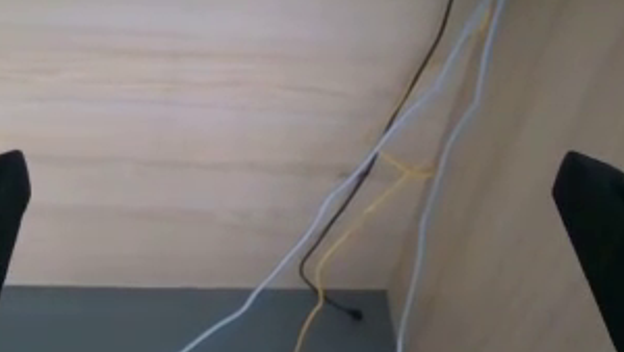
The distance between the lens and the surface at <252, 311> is 51.0 in.
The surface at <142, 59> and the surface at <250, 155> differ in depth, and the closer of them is the surface at <142, 59>.
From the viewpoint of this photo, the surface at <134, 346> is 48.0 in away.
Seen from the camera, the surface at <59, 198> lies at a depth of 44.4 in.
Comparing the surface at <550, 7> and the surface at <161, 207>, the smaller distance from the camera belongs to the surface at <550, 7>.
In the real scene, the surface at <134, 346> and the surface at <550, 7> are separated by 34.2 in, point to point.
